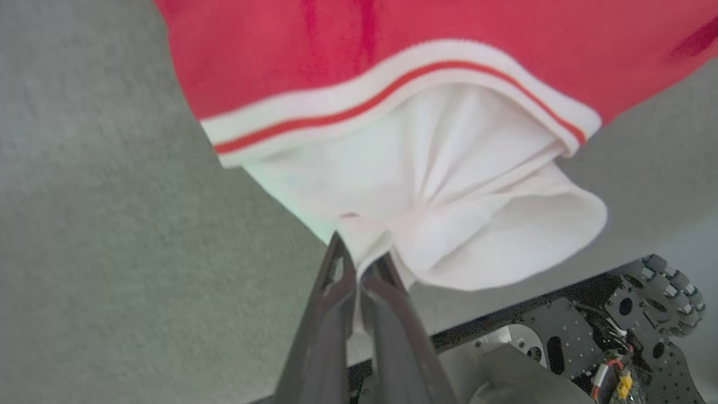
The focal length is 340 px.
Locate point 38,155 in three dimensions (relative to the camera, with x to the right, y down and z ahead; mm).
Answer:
(-116, -16, 116)

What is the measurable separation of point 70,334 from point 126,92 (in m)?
0.097

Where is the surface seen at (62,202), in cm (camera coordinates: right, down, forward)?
(-11.0, 0.0, 12.0)

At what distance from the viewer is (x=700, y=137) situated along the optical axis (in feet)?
0.510

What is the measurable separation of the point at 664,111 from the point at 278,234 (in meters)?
0.185

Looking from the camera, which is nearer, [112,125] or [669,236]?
[112,125]

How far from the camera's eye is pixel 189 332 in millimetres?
137

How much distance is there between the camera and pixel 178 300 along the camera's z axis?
13.3cm

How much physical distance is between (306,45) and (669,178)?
0.180 meters

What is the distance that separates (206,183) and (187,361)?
2.92 inches

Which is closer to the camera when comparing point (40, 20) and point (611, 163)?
point (40, 20)

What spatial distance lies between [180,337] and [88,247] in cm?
4.9

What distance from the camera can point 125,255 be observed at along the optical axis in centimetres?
12.7

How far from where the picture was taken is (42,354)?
0.129m

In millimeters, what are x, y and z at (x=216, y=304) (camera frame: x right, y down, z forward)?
(-57, 41, 136)

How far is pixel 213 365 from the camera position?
0.140 m

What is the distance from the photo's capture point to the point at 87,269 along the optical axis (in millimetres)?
126

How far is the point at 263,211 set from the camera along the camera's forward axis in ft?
0.434

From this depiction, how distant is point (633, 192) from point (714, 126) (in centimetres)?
5.7

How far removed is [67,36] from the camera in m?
0.111

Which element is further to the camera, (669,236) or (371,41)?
(669,236)
